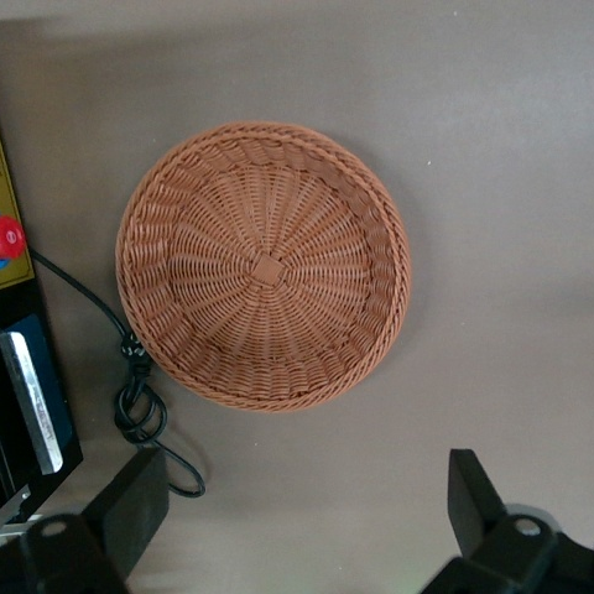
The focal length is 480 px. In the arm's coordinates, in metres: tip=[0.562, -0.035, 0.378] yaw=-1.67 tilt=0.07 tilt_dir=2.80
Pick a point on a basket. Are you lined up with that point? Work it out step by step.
Basket: pixel (261, 266)
Going straight down, the gripper lands at: (339, 274)
Offset right in the image ≈ -0.082 m
Offset up in the image ≈ 0.010 m
Image right, in the arm's axes = (cos(yaw), sin(yaw)) = (cos(-1.67), sin(-1.67)) = (-0.099, -0.995)
Image up, in the arm's axes = (-sin(yaw), cos(yaw)) = (0.995, -0.099)
Move = offset right · image right + offset up · image up = -0.082 · (-0.099, -0.995) + 0.010 · (0.995, -0.099) = (0.018, 0.081) m
New position = tip + move = (0.562, -0.035) + (0.018, 0.081) = (0.580, 0.046) m
Distance to move = √(0.018² + 0.081²) = 0.083 m
Lined up (within 0.02 m)? 0.083 ≥ 0.02, so no
